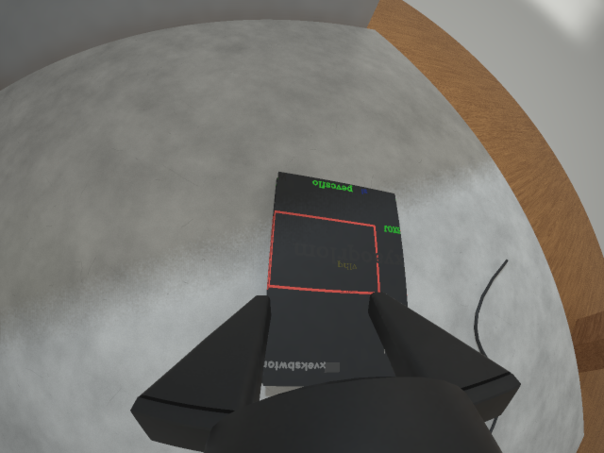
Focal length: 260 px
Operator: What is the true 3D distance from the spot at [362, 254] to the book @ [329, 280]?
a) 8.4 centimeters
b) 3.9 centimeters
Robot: b) 3.9 centimeters
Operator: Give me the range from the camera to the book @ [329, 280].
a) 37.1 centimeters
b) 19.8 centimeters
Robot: b) 19.8 centimeters
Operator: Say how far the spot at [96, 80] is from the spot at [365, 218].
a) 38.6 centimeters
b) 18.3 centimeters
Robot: a) 38.6 centimeters
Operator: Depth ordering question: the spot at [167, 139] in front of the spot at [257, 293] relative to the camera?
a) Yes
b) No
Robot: b) No
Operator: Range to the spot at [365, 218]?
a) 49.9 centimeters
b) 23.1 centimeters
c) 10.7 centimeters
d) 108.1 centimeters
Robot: b) 23.1 centimeters
